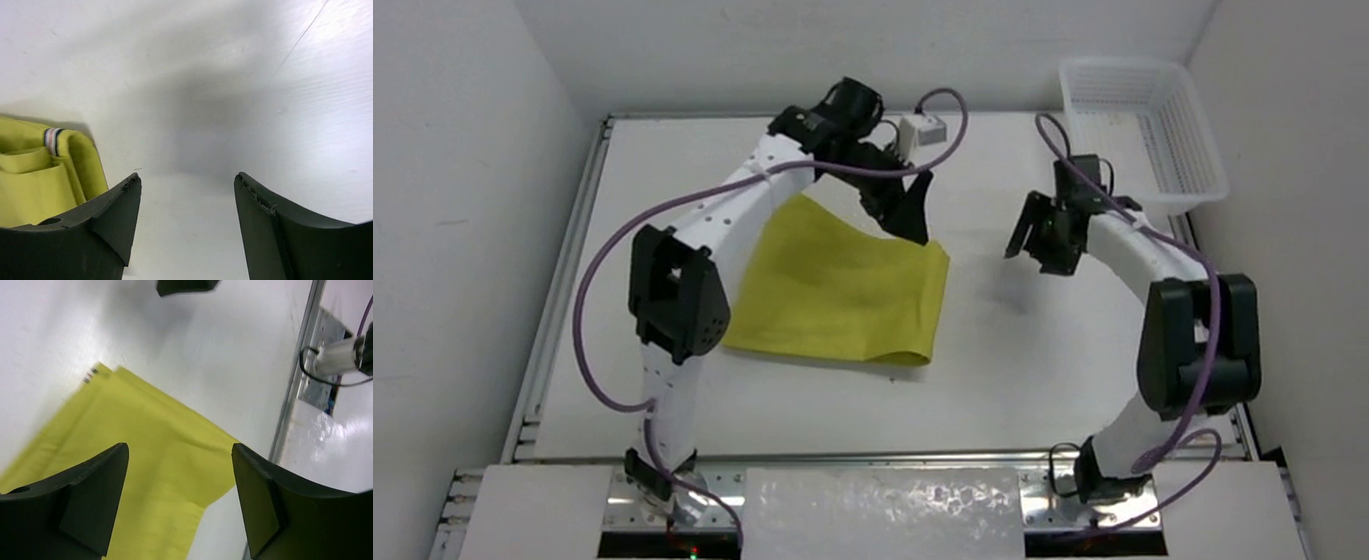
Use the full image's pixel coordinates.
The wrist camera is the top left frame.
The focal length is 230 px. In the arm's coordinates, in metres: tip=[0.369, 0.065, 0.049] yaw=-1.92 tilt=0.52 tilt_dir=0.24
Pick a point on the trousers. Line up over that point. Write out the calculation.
Trousers: pixel (35, 181)
Spot straight below the gripper: (208, 140)
Gap right in the picture ≈ -0.131 m
Gap up in the picture ≈ -0.024 m
Picture right, in the arm's axes = (cos(yaw), sin(yaw)) = (cos(-1.92), sin(-1.92)) = (-0.342, -0.940)
Picture up, in the arm's axes = (-sin(yaw), cos(yaw)) = (0.940, -0.342)
Move = gap right · picture right + gap up · picture up = -0.131 · (-0.342, -0.940) + (-0.024) · (0.940, -0.342) = (0.022, 0.131) m
Target = tip + move = (0.369, 0.065) + (0.022, 0.131) = (0.391, 0.196) m
Distance to move = √(0.022² + 0.131²) = 0.133 m
Lined up already (within 0.02 m)? 0.133 ≥ 0.02, so no
